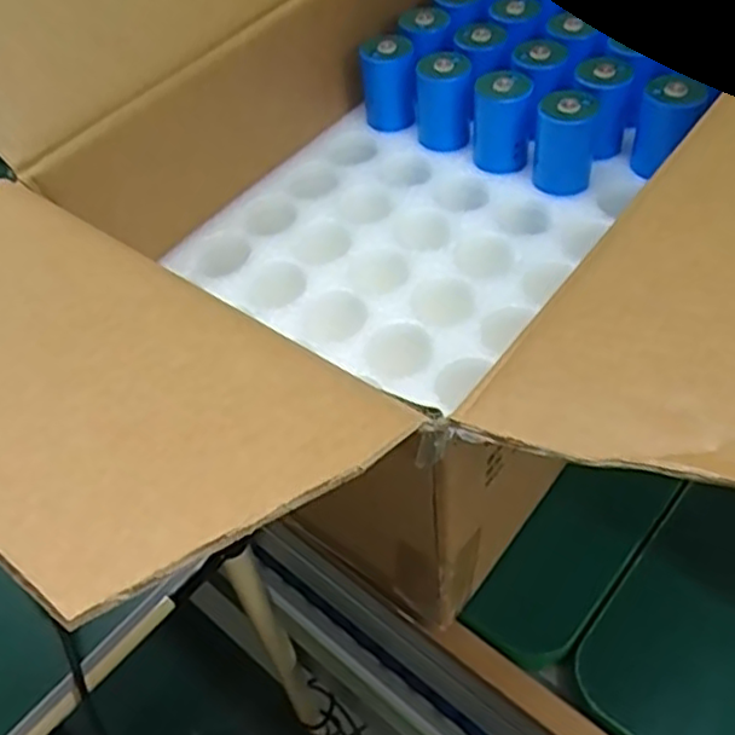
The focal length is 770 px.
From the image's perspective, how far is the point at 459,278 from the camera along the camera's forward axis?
49.9 centimetres

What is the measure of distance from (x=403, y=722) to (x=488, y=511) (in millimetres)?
491

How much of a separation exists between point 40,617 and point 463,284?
0.379m

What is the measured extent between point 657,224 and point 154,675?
0.984 meters

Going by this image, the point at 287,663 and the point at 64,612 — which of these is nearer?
the point at 64,612

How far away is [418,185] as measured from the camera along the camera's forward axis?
1.865 ft

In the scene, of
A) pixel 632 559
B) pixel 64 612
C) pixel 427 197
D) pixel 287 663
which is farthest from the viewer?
pixel 287 663

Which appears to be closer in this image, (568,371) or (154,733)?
(568,371)

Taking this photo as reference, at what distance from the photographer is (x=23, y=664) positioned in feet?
1.718

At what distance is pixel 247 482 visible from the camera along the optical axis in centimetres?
24.8

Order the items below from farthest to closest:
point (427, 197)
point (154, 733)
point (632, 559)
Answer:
point (154, 733) > point (427, 197) > point (632, 559)

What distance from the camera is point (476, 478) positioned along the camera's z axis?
357 millimetres

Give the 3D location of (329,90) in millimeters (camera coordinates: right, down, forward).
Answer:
(-30, -219, 604)

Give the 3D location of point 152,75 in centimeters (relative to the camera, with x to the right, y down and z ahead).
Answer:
(-13.5, -18.4, 48.3)

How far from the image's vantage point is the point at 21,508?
0.751ft

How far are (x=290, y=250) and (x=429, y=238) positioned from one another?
3.80 inches

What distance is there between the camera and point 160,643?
42.13 inches

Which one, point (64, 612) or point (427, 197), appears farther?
point (427, 197)

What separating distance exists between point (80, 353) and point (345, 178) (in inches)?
13.10

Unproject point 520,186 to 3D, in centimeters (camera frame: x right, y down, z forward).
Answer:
(11.1, -13.1, 55.7)

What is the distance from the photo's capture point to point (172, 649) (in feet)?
3.561

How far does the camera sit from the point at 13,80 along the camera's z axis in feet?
1.434

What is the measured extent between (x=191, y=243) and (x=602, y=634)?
378 millimetres
